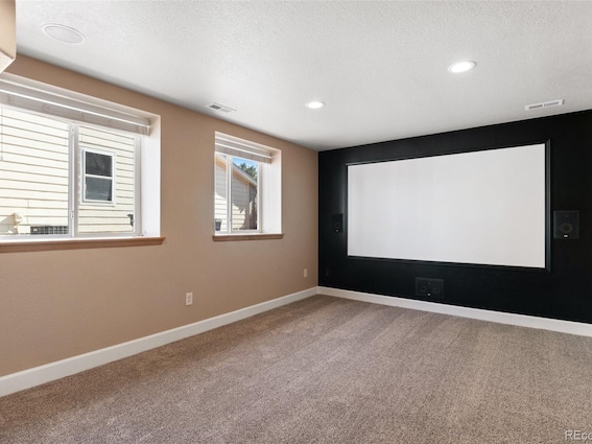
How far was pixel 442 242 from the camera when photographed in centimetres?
421

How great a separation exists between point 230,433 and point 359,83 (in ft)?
8.71

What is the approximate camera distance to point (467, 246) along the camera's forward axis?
159 inches

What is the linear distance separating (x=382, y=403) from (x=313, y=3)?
7.90 ft

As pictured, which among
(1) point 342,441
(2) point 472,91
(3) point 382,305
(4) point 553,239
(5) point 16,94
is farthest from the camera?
(3) point 382,305

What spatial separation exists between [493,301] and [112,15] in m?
4.50

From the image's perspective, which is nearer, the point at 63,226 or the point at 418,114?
the point at 63,226

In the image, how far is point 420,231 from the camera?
173 inches

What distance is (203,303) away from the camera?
349 cm

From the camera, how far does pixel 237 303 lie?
3893 millimetres

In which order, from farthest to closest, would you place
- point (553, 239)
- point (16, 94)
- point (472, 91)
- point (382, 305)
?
point (382, 305) → point (553, 239) → point (472, 91) → point (16, 94)

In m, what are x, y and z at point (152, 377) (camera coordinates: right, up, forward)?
(-1.07, -1.17, 2.44)

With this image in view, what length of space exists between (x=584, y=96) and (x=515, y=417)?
2.87 meters

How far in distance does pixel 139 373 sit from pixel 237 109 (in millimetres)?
2552

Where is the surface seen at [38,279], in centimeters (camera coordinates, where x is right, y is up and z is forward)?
(-185, -41, 234)

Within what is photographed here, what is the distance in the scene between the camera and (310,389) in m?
2.27

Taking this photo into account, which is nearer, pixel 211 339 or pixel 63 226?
pixel 63 226

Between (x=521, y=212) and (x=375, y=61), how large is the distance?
8.64 ft

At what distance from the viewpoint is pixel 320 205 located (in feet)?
17.6

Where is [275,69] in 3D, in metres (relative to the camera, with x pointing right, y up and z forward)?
(-0.16, 1.17, 2.47)

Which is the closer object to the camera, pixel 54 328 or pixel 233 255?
pixel 54 328

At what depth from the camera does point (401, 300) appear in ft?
14.8

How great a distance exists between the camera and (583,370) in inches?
100.0
